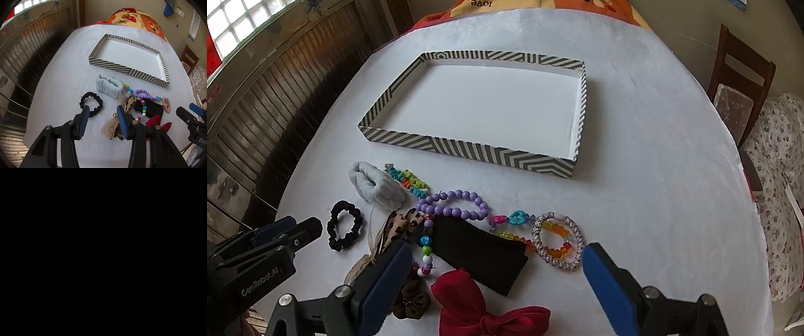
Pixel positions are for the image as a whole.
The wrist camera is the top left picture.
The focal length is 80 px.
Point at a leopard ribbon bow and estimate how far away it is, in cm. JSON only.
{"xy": [113, 127], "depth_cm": 16.6}
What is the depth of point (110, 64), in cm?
26.0
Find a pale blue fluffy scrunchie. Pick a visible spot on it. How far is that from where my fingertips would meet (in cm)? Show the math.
Where the fingertips would meet: at (103, 107), depth ≈ 13.1 cm
Pale blue fluffy scrunchie: at (109, 85), depth ≈ 20.3 cm
Ahead = object depth - fingertip depth = 20.3 - 13.1 = 7.2 cm
Right of the fingertips ≈ 1.5 cm
Down from the fingertips ≈ -3.8 cm
Straight-line distance = √(ahead² + right² + down²) = √(7.2² + 1.5² + (-3.8)²) = 8.3 cm
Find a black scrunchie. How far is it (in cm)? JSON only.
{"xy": [92, 103], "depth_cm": 22.0}
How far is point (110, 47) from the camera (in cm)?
35.5
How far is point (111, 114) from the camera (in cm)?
20.9
